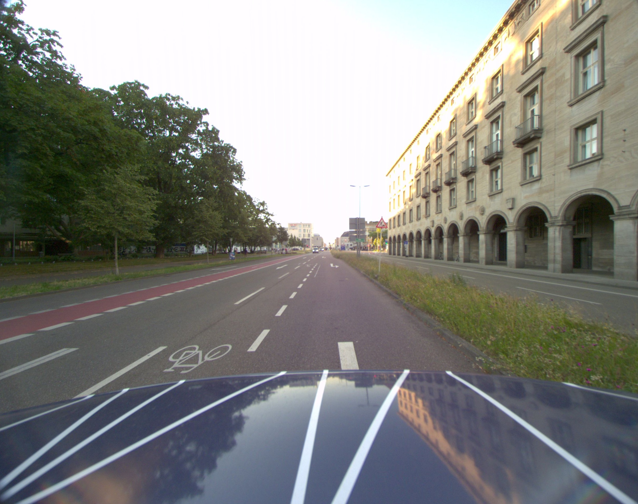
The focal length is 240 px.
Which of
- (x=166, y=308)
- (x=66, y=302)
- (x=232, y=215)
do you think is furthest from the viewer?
(x=232, y=215)

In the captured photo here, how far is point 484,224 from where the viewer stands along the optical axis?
867 inches

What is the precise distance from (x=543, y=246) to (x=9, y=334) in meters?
29.4

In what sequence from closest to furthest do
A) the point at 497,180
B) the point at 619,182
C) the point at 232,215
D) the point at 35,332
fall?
the point at 35,332
the point at 619,182
the point at 497,180
the point at 232,215

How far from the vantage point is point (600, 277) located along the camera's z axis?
12976mm

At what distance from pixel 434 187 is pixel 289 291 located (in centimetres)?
2973

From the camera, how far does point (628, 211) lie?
11201 mm

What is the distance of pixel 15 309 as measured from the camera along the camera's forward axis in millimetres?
7828

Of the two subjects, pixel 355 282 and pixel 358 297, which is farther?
pixel 355 282

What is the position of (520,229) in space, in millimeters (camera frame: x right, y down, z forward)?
(15705, -1726, 18092)

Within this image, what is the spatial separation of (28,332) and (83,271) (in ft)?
50.4

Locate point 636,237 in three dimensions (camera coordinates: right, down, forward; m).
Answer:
(15.15, -0.70, 10.94)

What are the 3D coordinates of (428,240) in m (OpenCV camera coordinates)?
(16.77, -1.77, 36.27)

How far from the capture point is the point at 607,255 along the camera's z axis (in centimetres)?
1500

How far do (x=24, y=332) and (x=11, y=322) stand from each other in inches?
66.0

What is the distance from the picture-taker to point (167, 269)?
67.0 ft

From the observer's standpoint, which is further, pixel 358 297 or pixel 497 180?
pixel 497 180

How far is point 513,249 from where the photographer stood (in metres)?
18.5

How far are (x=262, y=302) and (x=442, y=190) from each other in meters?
30.4

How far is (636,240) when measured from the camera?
11.0 m

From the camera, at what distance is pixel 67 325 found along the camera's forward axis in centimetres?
579

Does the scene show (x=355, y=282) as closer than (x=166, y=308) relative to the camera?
No

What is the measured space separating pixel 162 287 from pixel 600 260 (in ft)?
86.3
